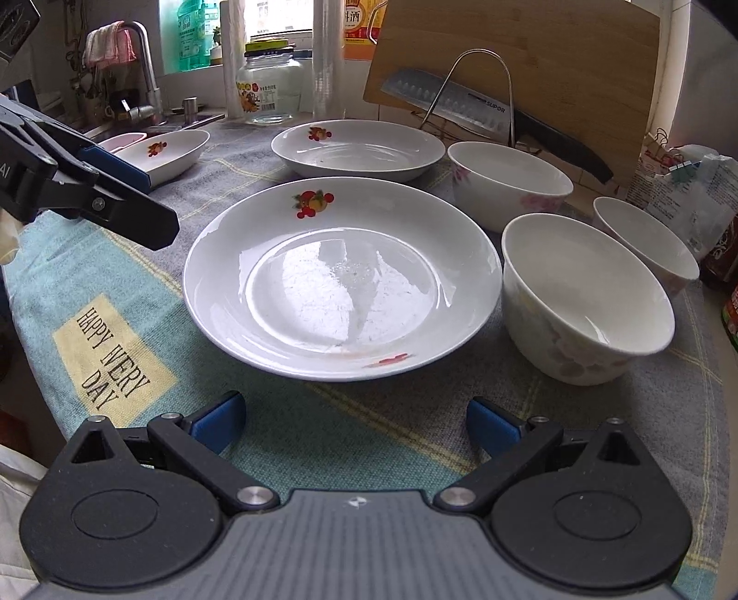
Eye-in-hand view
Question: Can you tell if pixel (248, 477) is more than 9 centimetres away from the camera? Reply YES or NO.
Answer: NO

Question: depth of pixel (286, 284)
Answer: 20.9 centimetres

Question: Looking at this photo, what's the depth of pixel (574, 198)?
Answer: 34.5 centimetres

